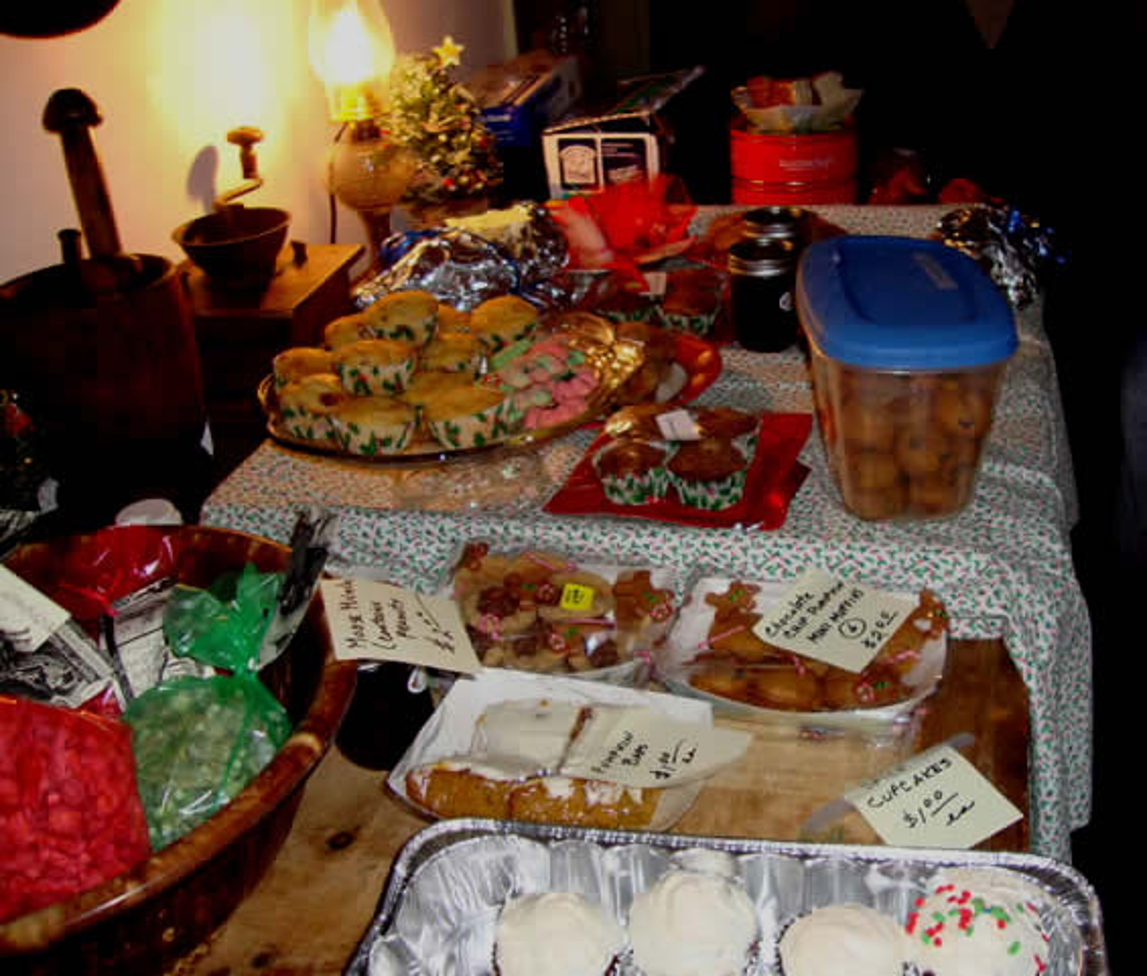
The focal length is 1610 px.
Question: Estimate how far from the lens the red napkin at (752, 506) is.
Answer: 1181 millimetres

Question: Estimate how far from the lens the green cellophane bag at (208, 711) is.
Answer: 934 millimetres

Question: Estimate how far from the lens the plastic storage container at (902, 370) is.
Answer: 1087 millimetres

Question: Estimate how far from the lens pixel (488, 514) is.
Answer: 1219 millimetres

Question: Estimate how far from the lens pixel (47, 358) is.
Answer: 1365 millimetres

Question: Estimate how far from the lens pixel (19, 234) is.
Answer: 1601 millimetres

